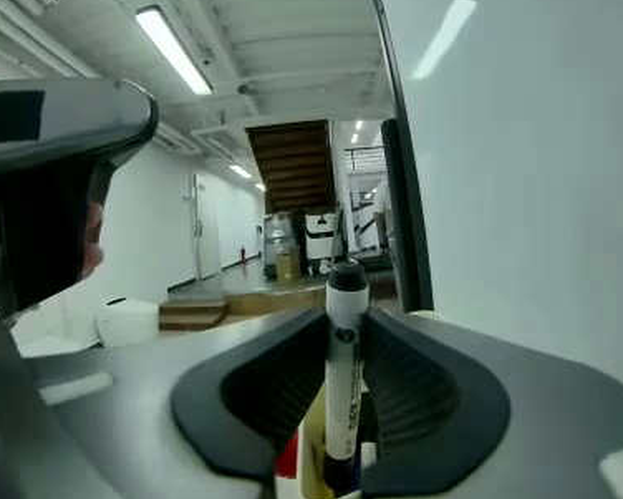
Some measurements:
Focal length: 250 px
### Check if the spot at pixel (231, 140) is closer to camera than the spot at pixel (332, 96). Reply YES or NO.
NO

### Give the 3D distance separating the spot at pixel (310, 247) and the spot at pixel (169, 82). I need it in feet. No need to be exact. Write numbers in words.
nine feet

### is the spot at pixel (310, 247) further away than 4.9 feet from cam
Reply YES or NO.
YES

### I need the actual distance from the spot at pixel (231, 214) to the spot at pixel (221, 72), not the on-screen one. I need it in feet. No need to be exact. Write numbers in words.
nine feet

### What's the camera depth reading for the spot at pixel (262, 297) in feet? No need to be exact. Write numbers in words.
ten feet

